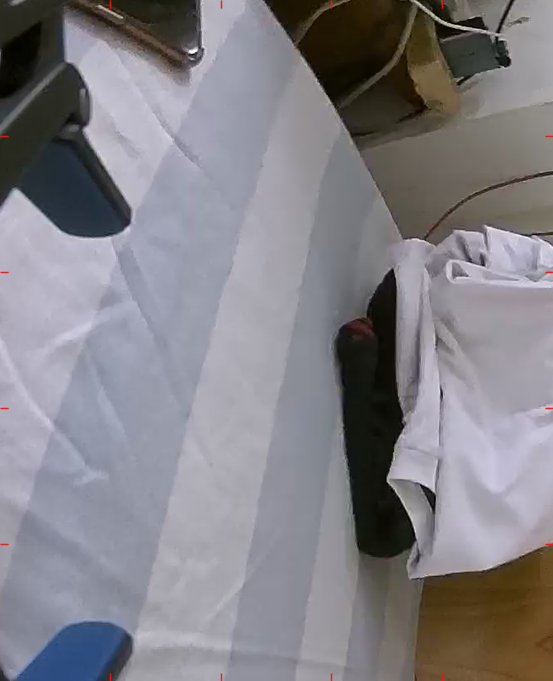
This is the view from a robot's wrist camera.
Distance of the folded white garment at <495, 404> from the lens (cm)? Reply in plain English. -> The camera is 38.6 cm from the folded white garment at <495, 404>.
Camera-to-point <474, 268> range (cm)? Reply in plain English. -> Around 37.7 cm.
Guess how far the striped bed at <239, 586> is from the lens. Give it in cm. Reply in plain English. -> Somewhere near 26.0 cm.
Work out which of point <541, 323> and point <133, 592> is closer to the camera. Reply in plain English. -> Should be point <133, 592>.
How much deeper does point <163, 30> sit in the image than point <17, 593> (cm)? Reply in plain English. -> By about 10.6 cm.
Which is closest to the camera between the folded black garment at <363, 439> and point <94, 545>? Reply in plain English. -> Point <94, 545> sits closer.
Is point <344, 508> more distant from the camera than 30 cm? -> Yes
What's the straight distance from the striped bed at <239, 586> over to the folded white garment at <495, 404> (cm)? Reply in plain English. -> About 21.7 cm.
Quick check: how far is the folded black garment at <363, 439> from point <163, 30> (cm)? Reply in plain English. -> It comes to 26.1 cm.
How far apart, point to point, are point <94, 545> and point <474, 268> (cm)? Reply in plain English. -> roughly 28.6 cm
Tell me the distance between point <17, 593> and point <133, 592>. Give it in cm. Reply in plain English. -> Looks like 5.2 cm.
